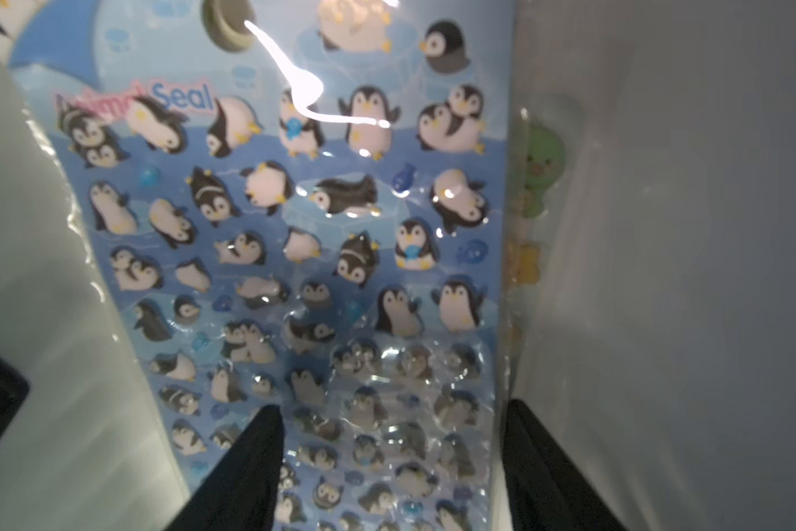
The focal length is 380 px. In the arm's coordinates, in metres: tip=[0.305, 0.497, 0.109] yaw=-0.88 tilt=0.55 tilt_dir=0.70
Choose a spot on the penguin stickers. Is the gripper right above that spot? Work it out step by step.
Penguin stickers: at (310, 200)
Where the gripper would land: (401, 428)
Gap right in the picture ≈ -0.020 m
Gap up in the picture ≈ 0.053 m
Picture right, in the arm's axes = (cos(yaw), sin(yaw)) = (cos(-0.88), sin(-0.88)) = (0.637, -0.771)
Picture up, in the arm's axes = (-sin(yaw), cos(yaw)) = (0.771, 0.637)
Move = gap right × picture right + gap up × picture up = -0.020 × (0.637, -0.771) + 0.053 × (0.771, 0.637) = (0.028, 0.049) m
Target = tip + move = (0.305, 0.497) + (0.028, 0.049) = (0.333, 0.546) m
Distance to move = √(0.028² + 0.049²) = 0.056 m
Lined up (within 0.02 m)? 0.056 ≥ 0.02, so no
